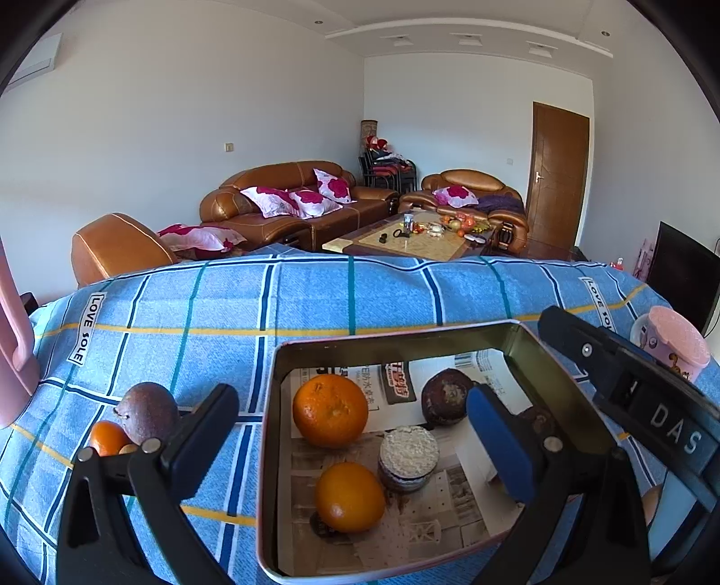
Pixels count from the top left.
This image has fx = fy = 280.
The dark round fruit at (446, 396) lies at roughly 16.8 centimeters from the camera.
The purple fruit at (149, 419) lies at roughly 12.9 centimeters from the camera.
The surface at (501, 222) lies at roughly 256.1 centimeters from the camera.
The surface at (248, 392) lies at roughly 20.0 centimeters from the camera.
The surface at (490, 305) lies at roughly 24.7 centimeters from the camera.
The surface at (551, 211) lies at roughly 302.8 centimeters from the camera.
